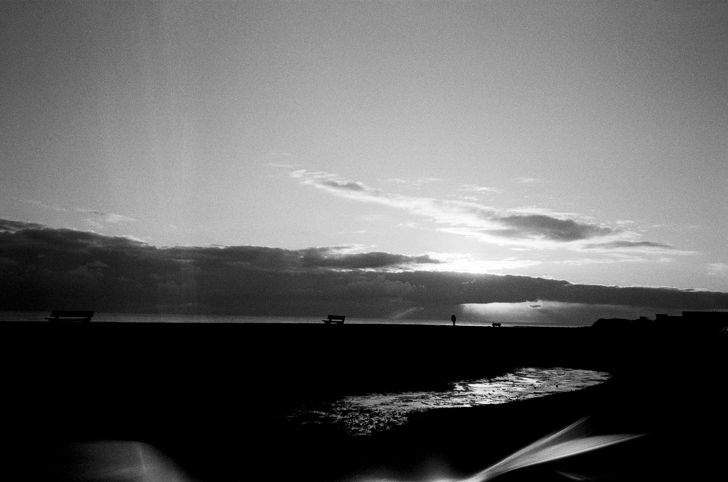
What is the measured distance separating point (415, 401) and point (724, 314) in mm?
51646

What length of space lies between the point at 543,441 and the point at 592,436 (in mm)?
1938

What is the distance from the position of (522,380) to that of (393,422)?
10.2 meters

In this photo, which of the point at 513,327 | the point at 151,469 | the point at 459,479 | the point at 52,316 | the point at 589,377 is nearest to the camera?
the point at 459,479

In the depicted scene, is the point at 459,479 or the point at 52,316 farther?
the point at 52,316

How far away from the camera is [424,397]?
14172 millimetres

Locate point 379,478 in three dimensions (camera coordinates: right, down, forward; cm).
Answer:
(21, 327, 654)

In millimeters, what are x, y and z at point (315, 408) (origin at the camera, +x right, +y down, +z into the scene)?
(-1220, 4248, 12047)

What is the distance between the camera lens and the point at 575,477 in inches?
115

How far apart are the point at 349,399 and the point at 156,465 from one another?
7048 millimetres

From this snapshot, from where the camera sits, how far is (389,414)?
1145cm

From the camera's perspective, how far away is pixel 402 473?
682cm

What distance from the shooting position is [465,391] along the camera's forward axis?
15.8 metres

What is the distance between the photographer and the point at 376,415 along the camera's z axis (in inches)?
445

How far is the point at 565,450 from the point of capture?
3.73 metres

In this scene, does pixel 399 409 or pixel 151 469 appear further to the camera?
pixel 399 409

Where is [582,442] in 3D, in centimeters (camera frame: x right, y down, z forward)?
(176, 163, 384)

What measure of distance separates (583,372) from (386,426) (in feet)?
51.2

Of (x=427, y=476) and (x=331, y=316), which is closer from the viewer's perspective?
(x=427, y=476)

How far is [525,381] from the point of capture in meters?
18.7

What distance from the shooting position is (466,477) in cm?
562

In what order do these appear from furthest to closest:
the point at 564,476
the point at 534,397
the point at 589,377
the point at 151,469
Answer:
the point at 589,377 → the point at 534,397 → the point at 151,469 → the point at 564,476

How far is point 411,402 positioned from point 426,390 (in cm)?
242
